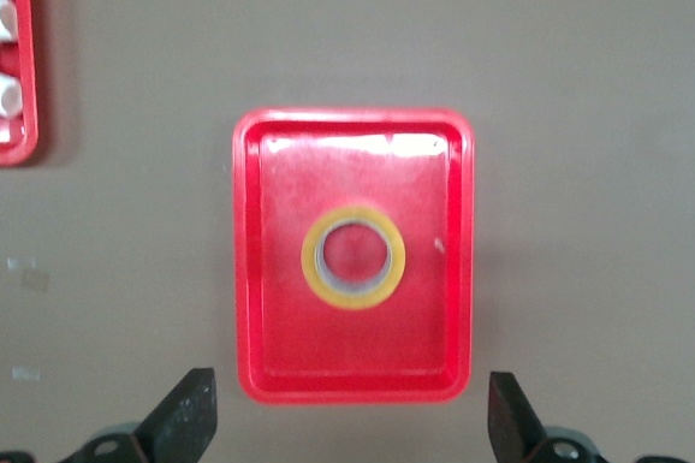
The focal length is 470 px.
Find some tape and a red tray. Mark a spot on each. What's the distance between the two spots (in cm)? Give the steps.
Tape: at (345, 295), depth ≈ 50.0 cm
Red tray: at (354, 199), depth ≈ 54.1 cm
Difference across the image ≈ 10.5 cm
Depth difference = 54.1 - 50.0 = 4.1 cm
Total distance = √(difference across the image² + depth difference²) = √(10.5² + 4.1²) = 11.3 cm
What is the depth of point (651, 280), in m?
0.56
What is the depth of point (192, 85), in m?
0.53
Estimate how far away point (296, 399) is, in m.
0.53
